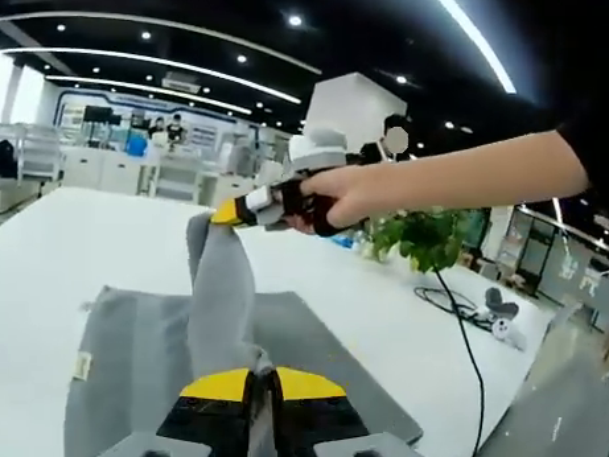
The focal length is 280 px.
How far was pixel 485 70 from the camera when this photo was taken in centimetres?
238.7

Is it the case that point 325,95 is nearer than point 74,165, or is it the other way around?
point 74,165

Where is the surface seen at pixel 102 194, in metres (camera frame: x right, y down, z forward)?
(-0.738, -0.135, 0.834)

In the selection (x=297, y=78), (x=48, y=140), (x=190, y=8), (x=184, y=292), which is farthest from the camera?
(x=297, y=78)

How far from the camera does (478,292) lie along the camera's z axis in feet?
3.677

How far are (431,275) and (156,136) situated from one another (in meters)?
3.380

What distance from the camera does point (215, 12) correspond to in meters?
2.742

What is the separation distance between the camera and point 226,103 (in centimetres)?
550.5

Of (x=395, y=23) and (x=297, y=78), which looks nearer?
(x=395, y=23)

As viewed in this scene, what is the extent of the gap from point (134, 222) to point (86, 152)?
2.207 meters

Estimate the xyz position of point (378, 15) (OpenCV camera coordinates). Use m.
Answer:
(0.867, -2.288, 2.294)

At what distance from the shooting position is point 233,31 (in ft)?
10.566

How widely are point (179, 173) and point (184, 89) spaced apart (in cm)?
368.1

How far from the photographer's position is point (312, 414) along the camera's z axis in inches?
2.90

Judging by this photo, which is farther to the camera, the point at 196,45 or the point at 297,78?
the point at 297,78

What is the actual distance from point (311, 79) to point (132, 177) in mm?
3626

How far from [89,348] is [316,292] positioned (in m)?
0.467

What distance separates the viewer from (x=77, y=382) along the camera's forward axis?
17.3cm

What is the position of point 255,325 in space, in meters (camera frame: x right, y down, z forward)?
(-0.073, 0.148, 0.406)

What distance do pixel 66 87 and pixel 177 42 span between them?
3475 mm

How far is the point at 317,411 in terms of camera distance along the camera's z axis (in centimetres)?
7.5

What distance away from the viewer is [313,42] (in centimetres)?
324.9

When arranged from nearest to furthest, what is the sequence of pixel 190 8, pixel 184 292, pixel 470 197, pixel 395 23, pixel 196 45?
1. pixel 470 197
2. pixel 184 292
3. pixel 395 23
4. pixel 190 8
5. pixel 196 45
